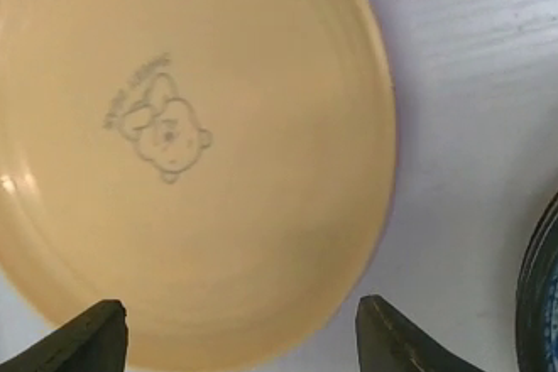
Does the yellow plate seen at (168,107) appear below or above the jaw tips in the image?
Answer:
Above.
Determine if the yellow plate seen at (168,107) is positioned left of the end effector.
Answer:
Yes.
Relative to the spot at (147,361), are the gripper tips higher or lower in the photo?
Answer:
Higher.
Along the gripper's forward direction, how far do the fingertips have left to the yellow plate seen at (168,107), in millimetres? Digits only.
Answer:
128
